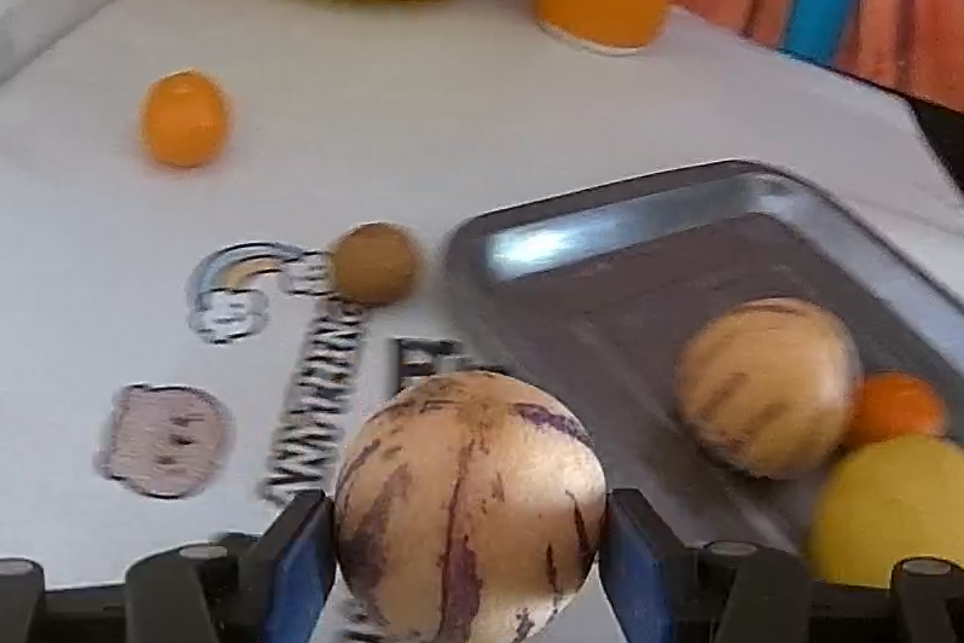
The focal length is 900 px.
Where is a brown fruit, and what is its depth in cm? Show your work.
Position in the image: (378, 259)
Edges: (330, 265), (424, 265)
Apparent size = 424 - 330 = 94 px
Physical size ≈ 2.9 cm
Distance = focal length * physical size / apparent size = 900 * 2.9 / 94 = 27.8 cm
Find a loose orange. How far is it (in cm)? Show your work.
Position in the image: (185, 117)
Edges: (184, 70), (184, 172)
Apparent size = 172 - 70 = 102 px
Physical size ≈ 3.7 cm
Distance = focal length * physical size / apparent size = 900 * 3.7 / 102 = 32.6 cm
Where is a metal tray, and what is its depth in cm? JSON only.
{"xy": [654, 232], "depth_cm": 34.7}
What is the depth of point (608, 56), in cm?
48.7
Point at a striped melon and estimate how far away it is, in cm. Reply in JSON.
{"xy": [469, 513], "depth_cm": 12.7}
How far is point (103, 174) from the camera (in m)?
0.296
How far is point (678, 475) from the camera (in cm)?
25.2
